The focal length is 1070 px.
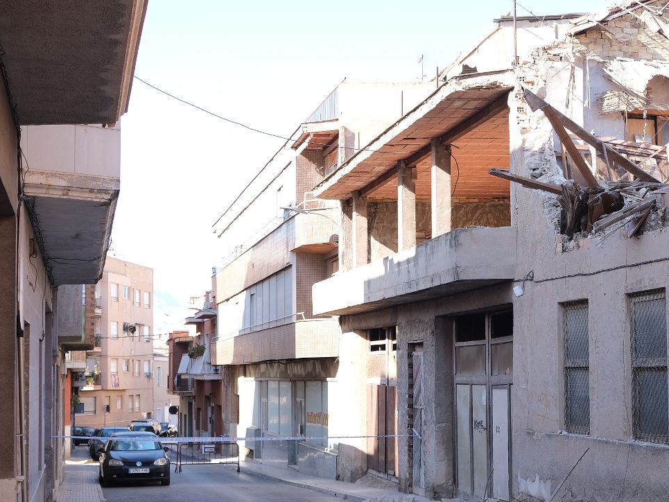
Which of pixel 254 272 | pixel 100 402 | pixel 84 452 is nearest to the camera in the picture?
pixel 254 272

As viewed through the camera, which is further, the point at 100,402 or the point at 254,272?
the point at 100,402

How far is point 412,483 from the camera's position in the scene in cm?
2256

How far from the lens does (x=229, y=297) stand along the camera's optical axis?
47306mm

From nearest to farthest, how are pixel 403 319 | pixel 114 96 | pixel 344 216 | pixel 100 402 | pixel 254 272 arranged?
1. pixel 114 96
2. pixel 403 319
3. pixel 344 216
4. pixel 254 272
5. pixel 100 402

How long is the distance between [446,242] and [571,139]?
312 centimetres

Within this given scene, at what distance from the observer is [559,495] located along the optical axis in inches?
598

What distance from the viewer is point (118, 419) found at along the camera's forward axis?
80.2 metres

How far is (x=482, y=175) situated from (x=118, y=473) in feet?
40.3

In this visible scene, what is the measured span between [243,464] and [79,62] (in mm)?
33388

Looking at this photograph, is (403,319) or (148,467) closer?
(403,319)

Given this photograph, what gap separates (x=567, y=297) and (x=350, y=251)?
12646 mm

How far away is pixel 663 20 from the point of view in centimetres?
1607

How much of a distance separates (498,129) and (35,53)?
13.5m

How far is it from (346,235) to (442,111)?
932 centimetres

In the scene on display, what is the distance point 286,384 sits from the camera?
1446 inches

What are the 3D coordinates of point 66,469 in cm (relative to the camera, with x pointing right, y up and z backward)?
(-911, -747, -3698)

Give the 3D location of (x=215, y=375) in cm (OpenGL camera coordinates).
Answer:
(-609, -644, -5556)

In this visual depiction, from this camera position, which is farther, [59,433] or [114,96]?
[59,433]

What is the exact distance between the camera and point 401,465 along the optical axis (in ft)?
75.8

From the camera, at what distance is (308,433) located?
33605 millimetres

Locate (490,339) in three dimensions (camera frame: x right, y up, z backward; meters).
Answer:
(2.83, -1.60, -19.20)

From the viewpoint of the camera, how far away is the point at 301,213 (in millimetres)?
32123
